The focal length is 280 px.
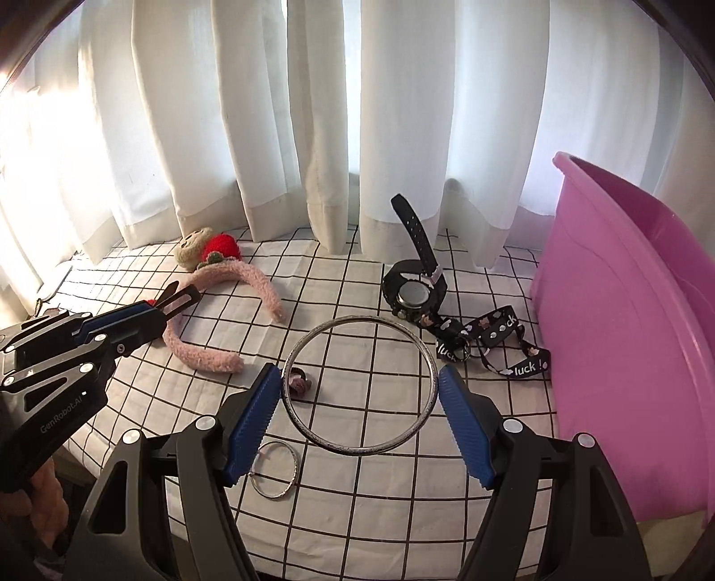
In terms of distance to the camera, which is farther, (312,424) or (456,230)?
(456,230)

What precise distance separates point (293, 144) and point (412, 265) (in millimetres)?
226

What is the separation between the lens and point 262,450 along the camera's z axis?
0.208 m

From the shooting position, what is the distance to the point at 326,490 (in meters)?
0.187

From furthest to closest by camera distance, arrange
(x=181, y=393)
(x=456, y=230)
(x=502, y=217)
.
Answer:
(x=456, y=230) → (x=502, y=217) → (x=181, y=393)

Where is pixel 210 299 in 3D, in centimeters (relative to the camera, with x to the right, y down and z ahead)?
(-19.8, -0.8, 32.6)

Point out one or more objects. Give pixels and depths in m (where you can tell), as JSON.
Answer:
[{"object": "small pink ring", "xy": [298, 380]}, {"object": "pink basin", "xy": [626, 335]}, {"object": "black watch", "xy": [414, 293], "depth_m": 0.301}, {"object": "large silver bangle", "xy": [313, 436]}, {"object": "small silver bangle", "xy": [274, 474]}]

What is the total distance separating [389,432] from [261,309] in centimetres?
20.1

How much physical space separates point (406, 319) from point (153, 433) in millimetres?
308

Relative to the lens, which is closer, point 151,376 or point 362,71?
point 362,71

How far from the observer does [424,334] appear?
0.286m

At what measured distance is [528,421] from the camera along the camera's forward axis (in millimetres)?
213

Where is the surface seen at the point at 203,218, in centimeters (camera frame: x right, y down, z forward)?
(-25.1, -13.9, 37.6)

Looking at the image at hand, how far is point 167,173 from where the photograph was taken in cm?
29.4

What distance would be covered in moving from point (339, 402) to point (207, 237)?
30.7 cm

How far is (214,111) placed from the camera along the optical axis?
0.271 metres

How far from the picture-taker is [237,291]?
1.094 feet

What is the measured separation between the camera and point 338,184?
11.94 inches
